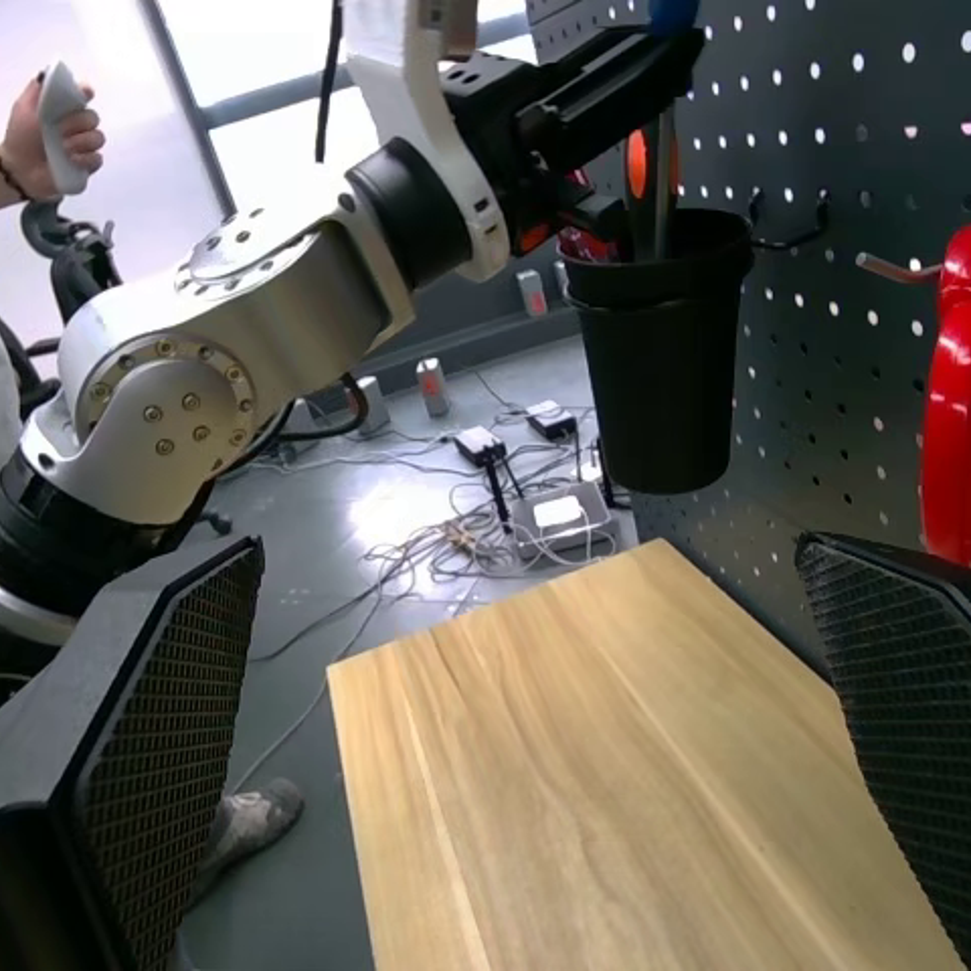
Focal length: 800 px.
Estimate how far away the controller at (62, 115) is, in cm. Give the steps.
Physical size ≈ 13.2 cm
Edges: (61, 61), (65, 195)
Size in pixels = sqrt((65 - 61)^2 + (195 - 61)^2) = 134 px
Depth = focal length * physical size / size in pixels = 800 * 13.2 / 134 = 78.8 cm
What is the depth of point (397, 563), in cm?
218.5
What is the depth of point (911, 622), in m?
0.079
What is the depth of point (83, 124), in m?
0.833
